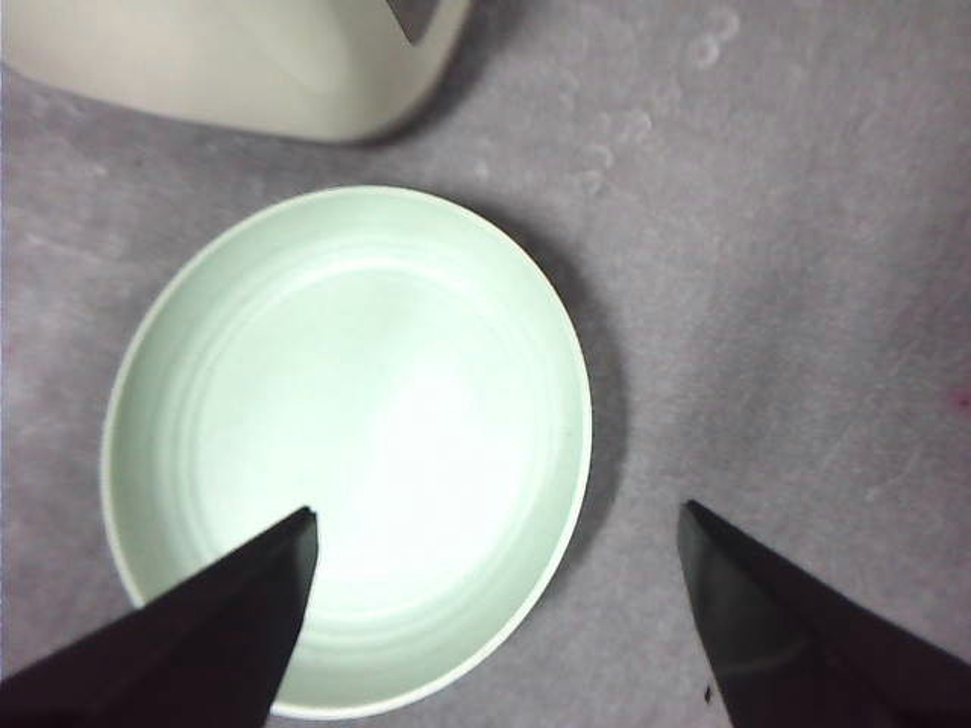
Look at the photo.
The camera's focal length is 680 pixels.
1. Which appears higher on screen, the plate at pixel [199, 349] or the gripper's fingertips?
the plate at pixel [199, 349]
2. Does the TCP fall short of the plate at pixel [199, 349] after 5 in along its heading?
yes
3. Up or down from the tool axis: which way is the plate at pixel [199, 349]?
down
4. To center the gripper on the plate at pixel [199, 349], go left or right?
left
